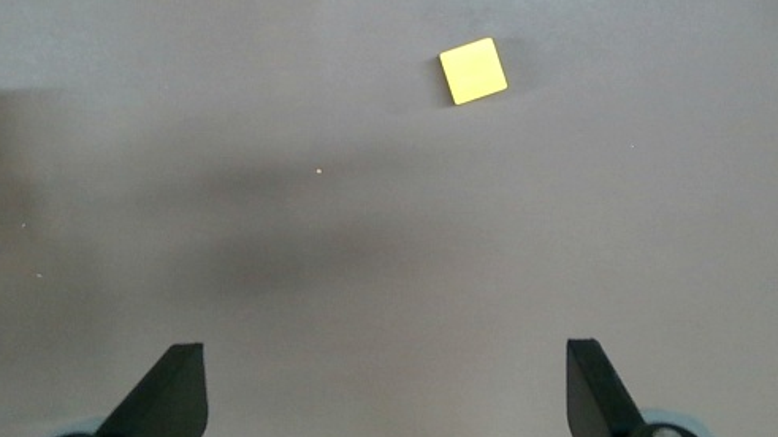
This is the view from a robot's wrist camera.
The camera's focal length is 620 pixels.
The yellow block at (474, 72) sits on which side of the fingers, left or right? Right.
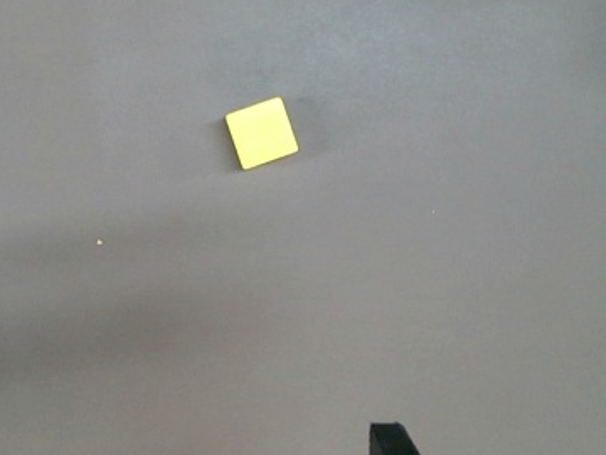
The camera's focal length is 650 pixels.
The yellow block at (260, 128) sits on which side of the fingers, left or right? Right.
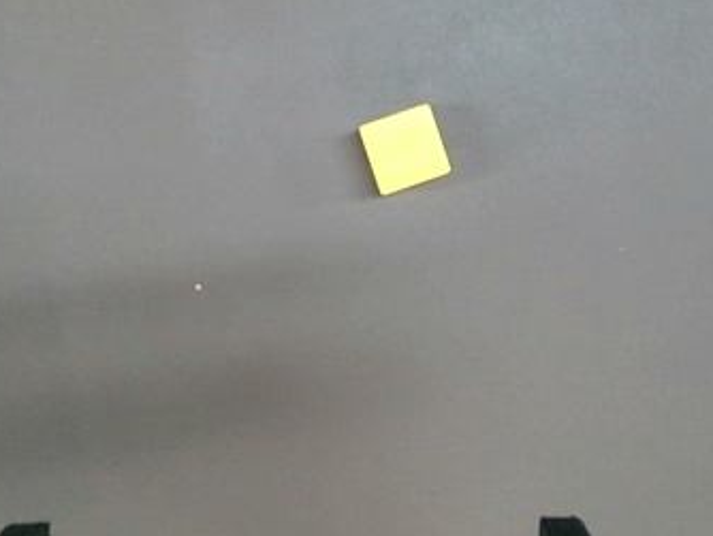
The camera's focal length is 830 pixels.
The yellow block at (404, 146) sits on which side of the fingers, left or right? Right.
